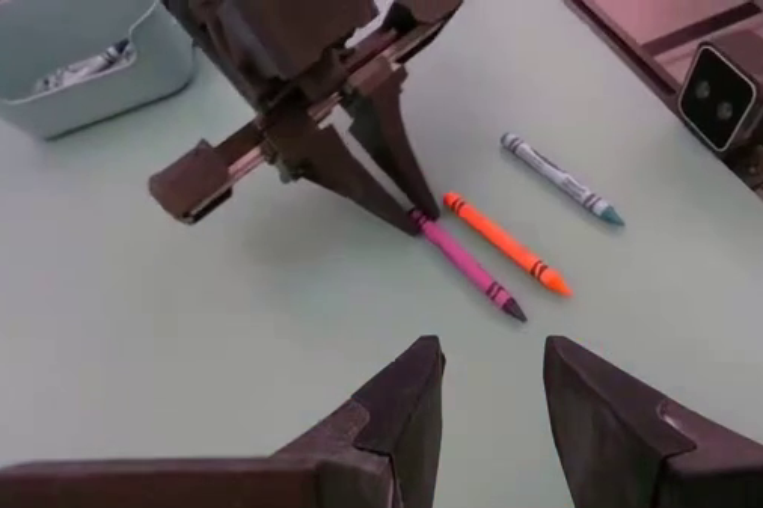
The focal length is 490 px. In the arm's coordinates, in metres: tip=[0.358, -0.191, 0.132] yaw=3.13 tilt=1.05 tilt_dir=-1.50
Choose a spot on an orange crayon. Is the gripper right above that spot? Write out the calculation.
Orange crayon: at (542, 272)
Going straight down, the gripper lands at: (513, 506)
Offset right in the picture ≈ 0.023 m
Offset up in the picture ≈ 0.102 m
Picture right, in the arm's axes = (cos(yaw), sin(yaw)) = (cos(3.13), sin(3.13)) = (-1.000, 0.012)
Picture up, in the arm's axes = (-sin(yaw), cos(yaw)) = (-0.012, -1.000)
Move = offset right × picture right + offset up × picture up = 0.023 × (-1.000, 0.012) + 0.102 × (-0.012, -1.000) = (-0.024, -0.102) m
New position = tip + move = (0.358, -0.191) + (-0.024, -0.102) = (0.334, -0.293) m
Length of the move = √((-0.024)² + (-0.102)²) = 0.105 m
Lined up (within 0.02 m)? 0.105 ≥ 0.02, so no
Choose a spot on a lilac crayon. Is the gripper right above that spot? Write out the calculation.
Lilac crayon: at (454, 254)
Going straight down, the gripper lands at: (513, 506)
Offset right in the picture ≈ -0.020 m
Offset up in the picture ≈ 0.117 m
Picture right, in the arm's axes = (cos(yaw), sin(yaw)) = (cos(3.13), sin(3.13)) = (-1.000, 0.012)
Picture up, in the arm's axes = (-sin(yaw), cos(yaw)) = (-0.012, -1.000)
Move = offset right × picture right + offset up × picture up = -0.020 × (-1.000, 0.012) + 0.117 × (-0.012, -1.000) = (0.019, -0.117) m
New position = tip + move = (0.358, -0.191) + (0.019, -0.117) = (0.377, -0.308) m
Length of the move = √(0.019² + (-0.117)²) = 0.119 m
Lined up (within 0.02 m)? 0.119 ≥ 0.02, so no
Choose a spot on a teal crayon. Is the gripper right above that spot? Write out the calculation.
Teal crayon: at (582, 195)
Going straight down, the gripper lands at: (513, 506)
Offset right in the picture ≈ 0.050 m
Offset up in the picture ≈ 0.147 m
Picture right, in the arm's axes = (cos(yaw), sin(yaw)) = (cos(3.13), sin(3.13)) = (-1.000, 0.012)
Picture up, in the arm's axes = (-sin(yaw), cos(yaw)) = (-0.012, -1.000)
Move = offset right × picture right + offset up × picture up = 0.050 × (-1.000, 0.012) + 0.147 × (-0.012, -1.000) = (-0.052, -0.146) m
New position = tip + move = (0.358, -0.191) + (-0.052, -0.146) = (0.306, -0.337) m
Length of the move = √((-0.052)² + (-0.146)²) = 0.155 m
Lined up (within 0.02 m)? 0.155 ≥ 0.02, so no
